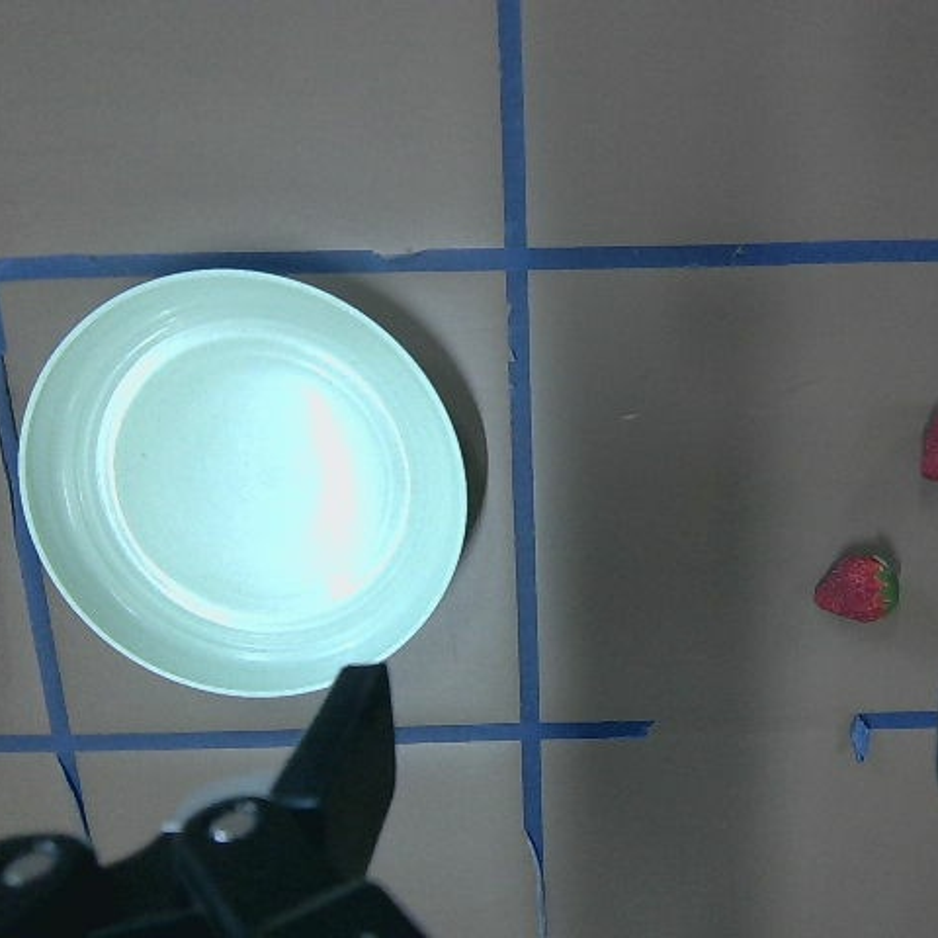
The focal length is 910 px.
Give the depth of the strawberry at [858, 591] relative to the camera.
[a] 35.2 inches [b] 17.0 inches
b

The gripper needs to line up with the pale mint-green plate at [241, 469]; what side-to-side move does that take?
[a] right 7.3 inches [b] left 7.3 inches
b

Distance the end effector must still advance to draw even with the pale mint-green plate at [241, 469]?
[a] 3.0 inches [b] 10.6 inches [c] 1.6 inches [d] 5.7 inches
b

